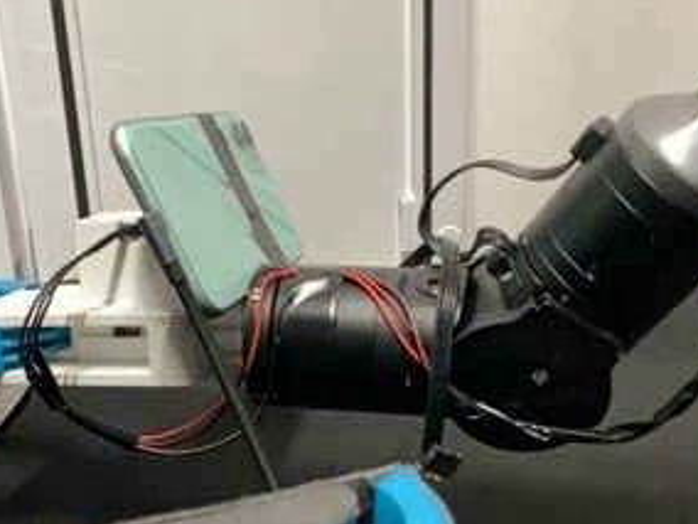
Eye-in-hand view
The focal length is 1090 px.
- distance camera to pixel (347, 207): 68.3 cm
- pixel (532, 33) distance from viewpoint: 78.0 cm
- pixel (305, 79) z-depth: 65.7 cm
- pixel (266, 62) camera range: 64.8 cm
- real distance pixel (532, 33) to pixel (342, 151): 18.5 cm
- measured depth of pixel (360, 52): 66.5 cm
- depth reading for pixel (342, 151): 67.5 cm
